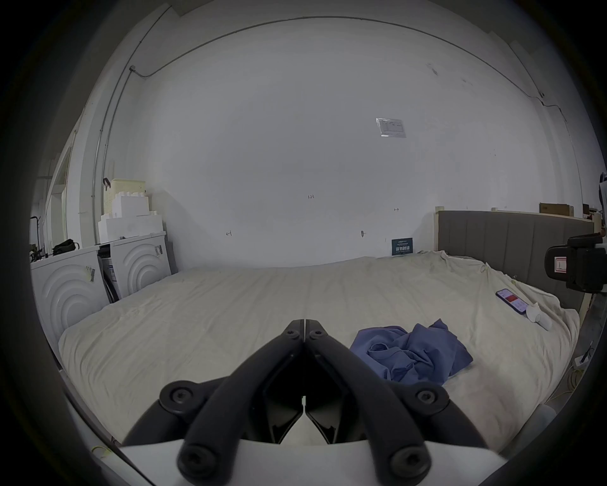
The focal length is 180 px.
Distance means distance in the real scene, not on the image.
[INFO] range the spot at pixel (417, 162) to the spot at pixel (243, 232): 1426 mm.
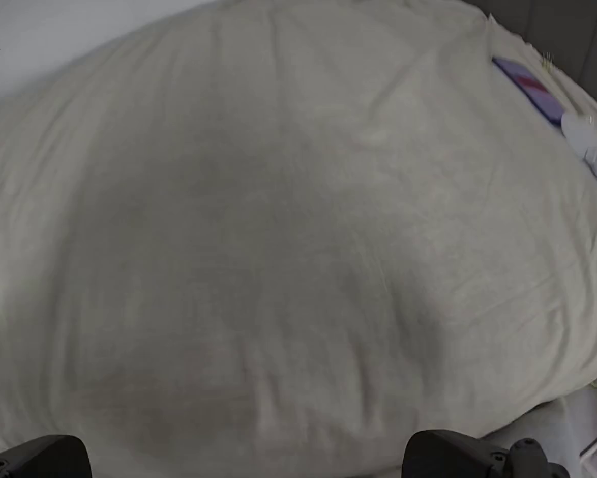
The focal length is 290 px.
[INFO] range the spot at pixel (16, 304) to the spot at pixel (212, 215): 200 mm.
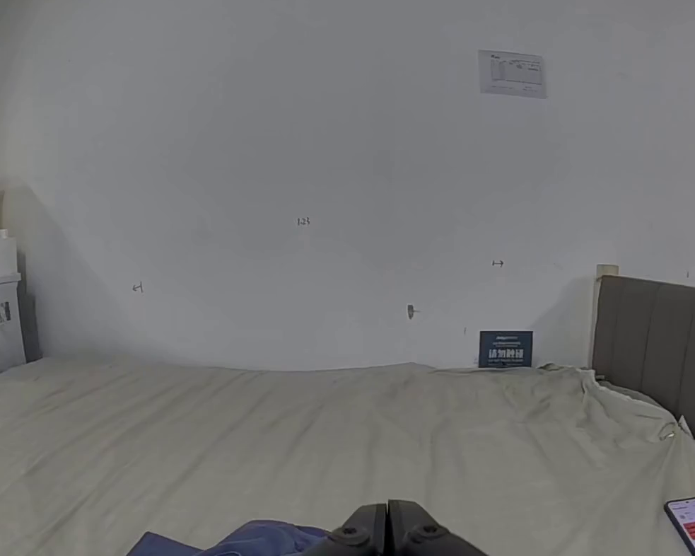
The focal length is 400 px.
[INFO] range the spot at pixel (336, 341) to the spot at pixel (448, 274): 413 mm.
